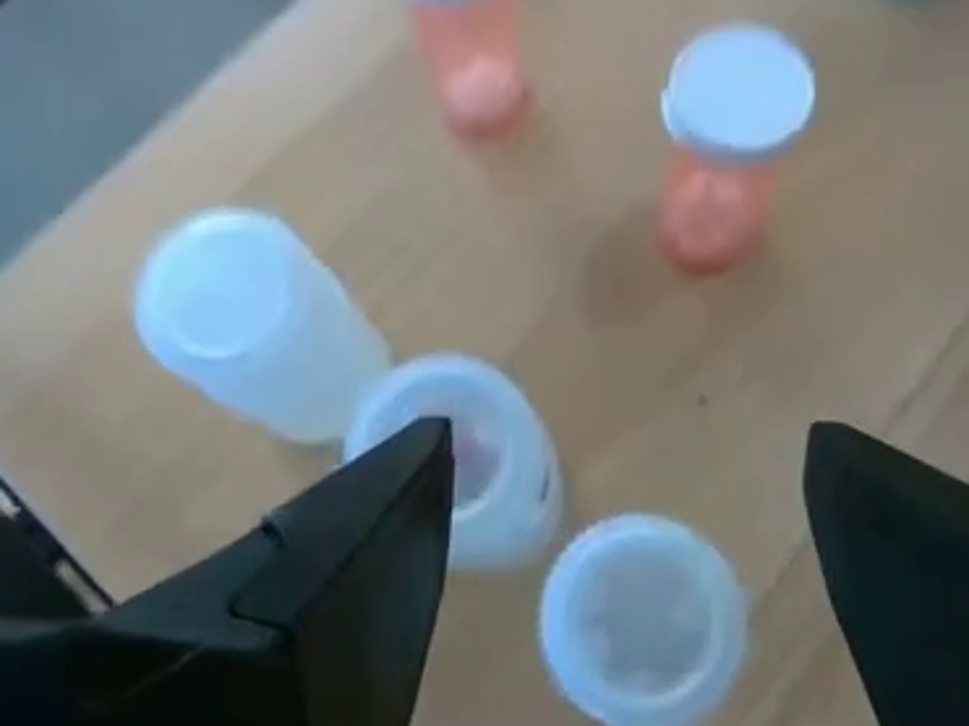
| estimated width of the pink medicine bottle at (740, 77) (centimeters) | 2.3 |
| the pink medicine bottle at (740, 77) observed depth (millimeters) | 154 |
